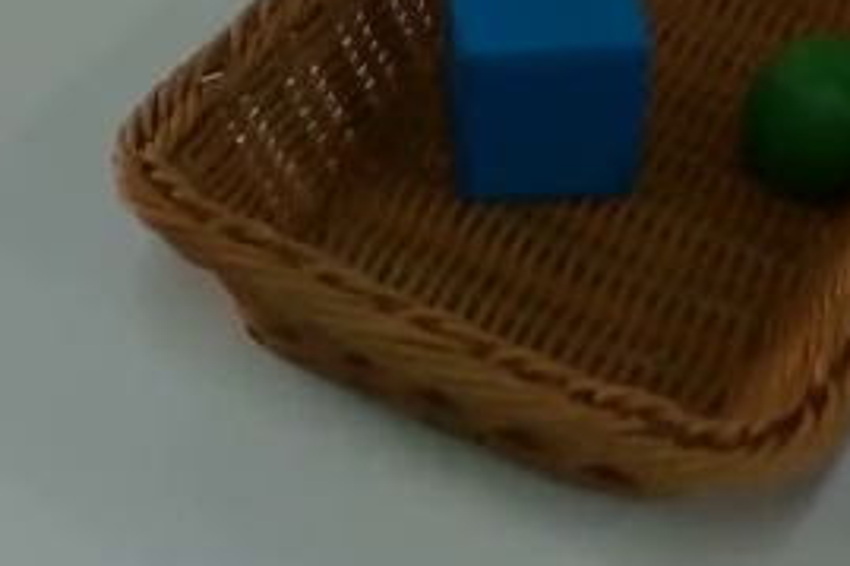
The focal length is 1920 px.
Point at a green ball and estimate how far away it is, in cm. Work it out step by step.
Location: (829, 109)
Opposite edges: (824, 36), (824, 200)
Size in pixels = 200 - 36 = 164 px
Actual size ≈ 4.4 cm
Depth = focal length × actual size / size in pixels = 1920 × 4.4 / 164 = 51.5 cm
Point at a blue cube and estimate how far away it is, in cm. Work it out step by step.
Location: (548, 26)
Opposite edges: (450, 73), (649, 67)
Size in pixels = √((649 - 450)² + (73 - 67)²) = 199 px
Actual size ≈ 5.2 cm
Depth = focal length × actual size / size in pixels = 1920 × 5.2 / 199 = 50.2 cm
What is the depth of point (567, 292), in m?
0.52
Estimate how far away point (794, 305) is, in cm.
50.6
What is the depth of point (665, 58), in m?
0.58
